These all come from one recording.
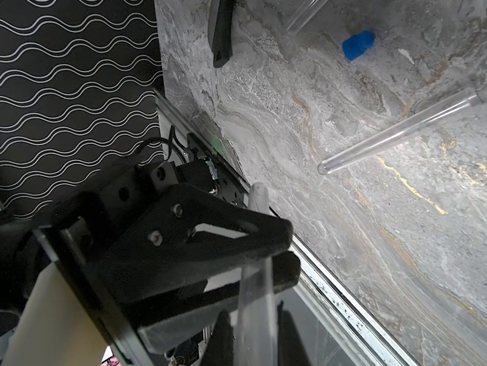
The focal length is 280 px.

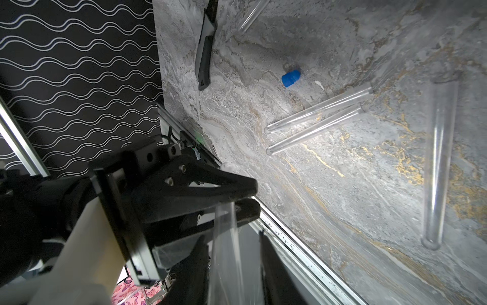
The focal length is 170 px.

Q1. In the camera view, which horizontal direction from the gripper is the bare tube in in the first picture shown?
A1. right

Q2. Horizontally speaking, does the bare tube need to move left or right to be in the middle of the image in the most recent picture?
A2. left

